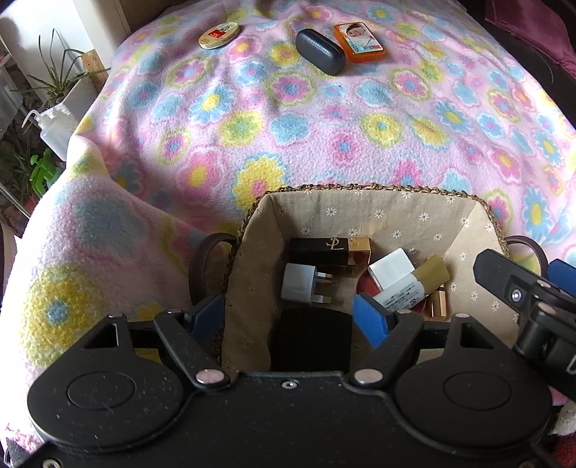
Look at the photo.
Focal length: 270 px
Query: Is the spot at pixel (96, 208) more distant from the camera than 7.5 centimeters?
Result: Yes
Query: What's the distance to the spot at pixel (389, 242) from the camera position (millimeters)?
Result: It's about 263 millimeters away.
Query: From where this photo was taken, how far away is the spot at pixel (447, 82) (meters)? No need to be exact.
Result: The depth is 0.33 meters.
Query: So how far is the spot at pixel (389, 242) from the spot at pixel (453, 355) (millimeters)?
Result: It's about 210 millimeters.
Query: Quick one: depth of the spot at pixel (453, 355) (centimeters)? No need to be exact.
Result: Roughly 6 centimeters from the viewpoint.
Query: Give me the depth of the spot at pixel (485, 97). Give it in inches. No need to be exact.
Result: I'd say 12 inches.
